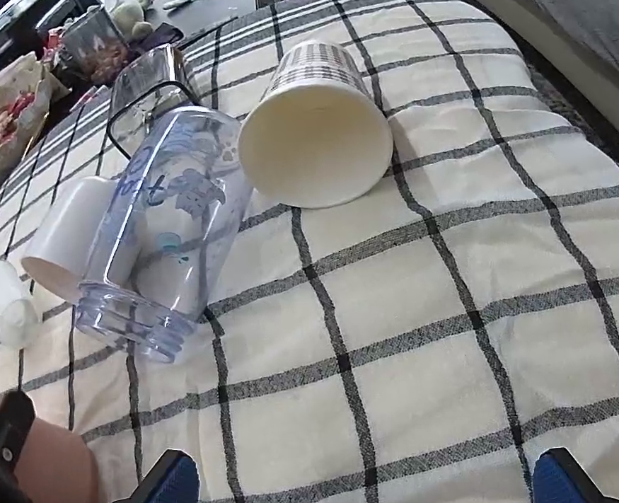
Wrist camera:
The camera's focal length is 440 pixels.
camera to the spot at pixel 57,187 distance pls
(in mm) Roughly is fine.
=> 375 mm
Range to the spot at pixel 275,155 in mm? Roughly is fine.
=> 211 mm
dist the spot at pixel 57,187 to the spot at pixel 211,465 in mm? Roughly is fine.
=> 327 mm
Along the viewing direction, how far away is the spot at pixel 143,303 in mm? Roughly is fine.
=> 178 mm
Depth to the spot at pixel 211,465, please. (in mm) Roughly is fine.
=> 176 mm
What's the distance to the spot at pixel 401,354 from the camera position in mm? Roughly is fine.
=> 175 mm
